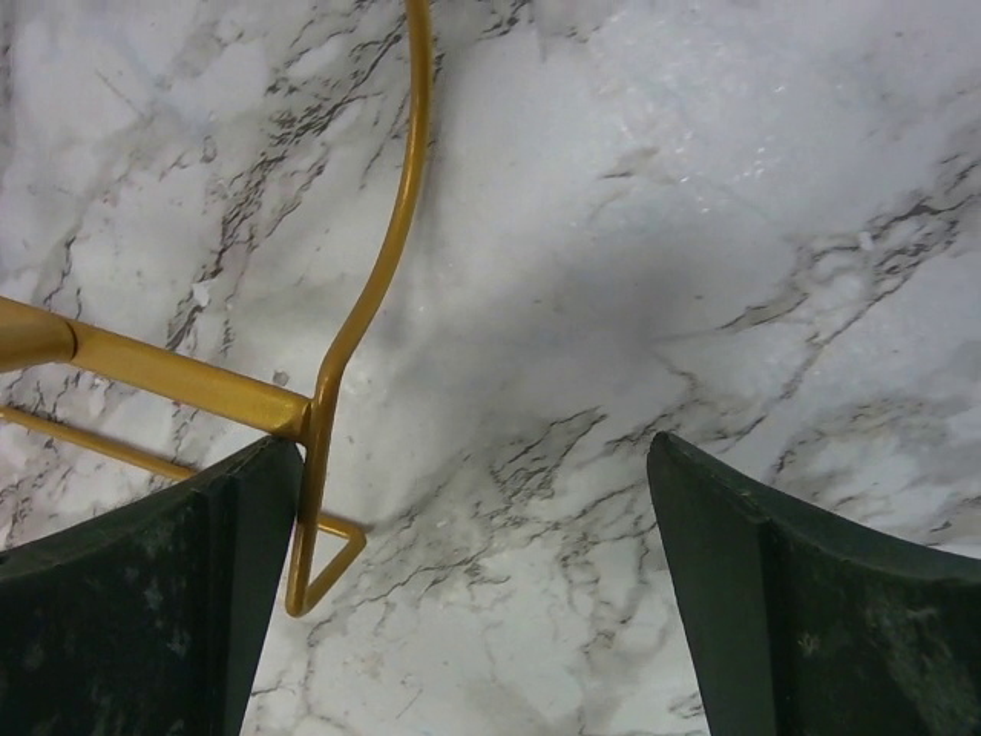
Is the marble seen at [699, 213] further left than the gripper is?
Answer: Nope.
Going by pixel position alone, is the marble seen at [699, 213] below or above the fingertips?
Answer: Above.
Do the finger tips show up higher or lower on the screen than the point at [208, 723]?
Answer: Higher.
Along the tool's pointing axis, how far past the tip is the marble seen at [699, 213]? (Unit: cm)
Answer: 4.9 centimeters.
